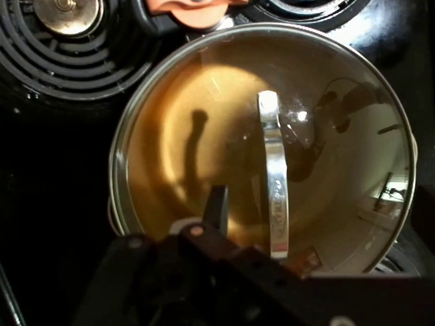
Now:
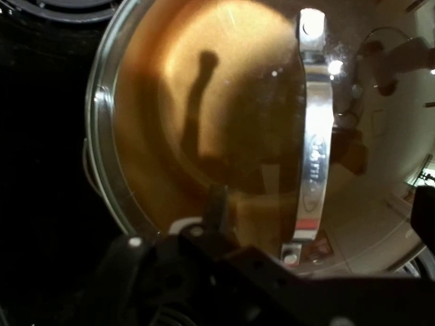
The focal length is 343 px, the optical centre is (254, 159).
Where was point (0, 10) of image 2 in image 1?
[28, 96]
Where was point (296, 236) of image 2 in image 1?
[272, 256]
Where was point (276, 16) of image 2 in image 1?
[250, 77]
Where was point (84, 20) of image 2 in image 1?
[96, 97]
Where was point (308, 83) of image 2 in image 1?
[267, 145]
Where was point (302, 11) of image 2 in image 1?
[260, 92]
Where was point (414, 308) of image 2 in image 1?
on the gripper
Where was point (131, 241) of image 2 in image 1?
on the gripper
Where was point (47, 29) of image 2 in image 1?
[67, 106]
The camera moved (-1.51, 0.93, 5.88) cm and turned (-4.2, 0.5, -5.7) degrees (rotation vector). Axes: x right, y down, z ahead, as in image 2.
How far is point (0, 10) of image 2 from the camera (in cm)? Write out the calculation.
In image 1: (28, 96)
Lens distortion: small
Corrected for the turn = (28, 96) rotated by (4.2, -0.5, 5.7) degrees = (28, 46)
Parallax in y = 46 - 10 = 36 px
Pixels from centre = 46 - 159 = -113 px
Depth = (focal length * move down - pixels from centre * move ahead) / parallax = (343 * 0.93 - (-113) * 5.88) / 36 = (318.99 - (-664.44)) / 36 = 983.43 / 36 = 27.3 cm
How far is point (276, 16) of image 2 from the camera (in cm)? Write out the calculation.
In image 1: (250, 77)
Lens distortion: small
Corrected for the turn = (250, 77) rotated by (4.2, -0.5, 5.7) degrees = (256, 50)
Parallax in y = 50 - 16 = 34 px
Pixels from centre = 50 - 159 = -109 px
Depth = (focal length * move down - pixels from centre * move ahead) / parallax = (343 * 0.93 - (-109) * 5.88) / 34 = (318.99 - (-640.92)) / 34 = 959.91 / 34 = 28.2 cm
